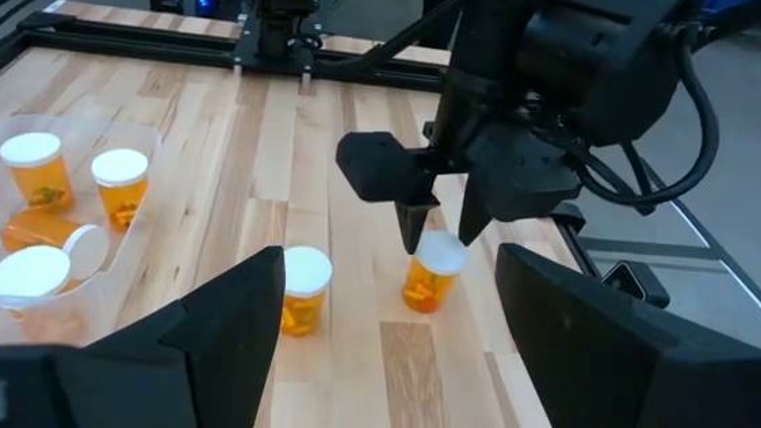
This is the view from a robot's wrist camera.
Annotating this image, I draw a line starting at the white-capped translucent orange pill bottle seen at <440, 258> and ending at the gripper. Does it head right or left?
left
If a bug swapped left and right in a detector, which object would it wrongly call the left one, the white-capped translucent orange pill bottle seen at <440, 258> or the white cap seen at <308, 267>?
the white-capped translucent orange pill bottle
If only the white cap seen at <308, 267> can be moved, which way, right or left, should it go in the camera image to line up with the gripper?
right
